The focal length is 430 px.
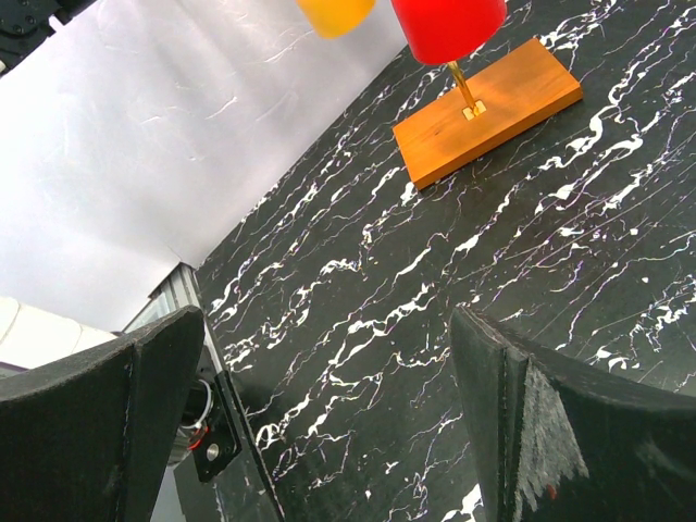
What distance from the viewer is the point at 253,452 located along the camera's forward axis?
0.510m

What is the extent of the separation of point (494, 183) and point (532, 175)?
0.042 meters

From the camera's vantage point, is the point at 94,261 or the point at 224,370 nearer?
the point at 224,370

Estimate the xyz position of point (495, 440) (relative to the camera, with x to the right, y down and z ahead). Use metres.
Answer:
(0.037, 0.044, 0.106)

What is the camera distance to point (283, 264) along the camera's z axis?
2.102 ft

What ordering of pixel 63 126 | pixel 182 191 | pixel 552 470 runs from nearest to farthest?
1. pixel 552 470
2. pixel 63 126
3. pixel 182 191

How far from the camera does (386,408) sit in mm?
440

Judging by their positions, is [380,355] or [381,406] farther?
[380,355]

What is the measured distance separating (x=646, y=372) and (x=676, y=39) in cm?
36.0

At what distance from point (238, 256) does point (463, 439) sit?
0.475 m

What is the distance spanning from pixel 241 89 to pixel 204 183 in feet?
0.552

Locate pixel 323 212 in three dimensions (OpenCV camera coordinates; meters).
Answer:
(-0.038, -0.079, 0.645)

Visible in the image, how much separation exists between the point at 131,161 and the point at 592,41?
0.659m

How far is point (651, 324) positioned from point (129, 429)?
0.385 meters

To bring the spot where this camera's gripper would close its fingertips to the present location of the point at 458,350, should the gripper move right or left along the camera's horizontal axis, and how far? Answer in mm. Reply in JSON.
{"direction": "right", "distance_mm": 43}

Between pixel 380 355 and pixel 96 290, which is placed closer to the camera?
pixel 380 355

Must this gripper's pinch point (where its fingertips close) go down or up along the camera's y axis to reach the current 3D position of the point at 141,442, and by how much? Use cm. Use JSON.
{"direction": "down", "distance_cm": 2.6}

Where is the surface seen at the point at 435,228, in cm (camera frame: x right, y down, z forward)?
(10.3, -4.3, 51.1)

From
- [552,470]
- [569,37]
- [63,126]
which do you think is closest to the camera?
[552,470]

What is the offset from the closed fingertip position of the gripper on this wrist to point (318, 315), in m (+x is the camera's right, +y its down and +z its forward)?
(-0.032, 0.049, 0.404)

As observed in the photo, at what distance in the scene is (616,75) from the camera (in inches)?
18.46

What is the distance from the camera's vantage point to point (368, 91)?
0.726m

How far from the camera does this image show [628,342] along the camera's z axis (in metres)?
0.346

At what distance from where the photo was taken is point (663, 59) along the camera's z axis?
0.445m

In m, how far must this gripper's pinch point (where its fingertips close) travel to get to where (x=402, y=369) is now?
0.322

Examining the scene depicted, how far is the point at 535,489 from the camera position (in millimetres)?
86

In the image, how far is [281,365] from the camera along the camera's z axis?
54.9 cm
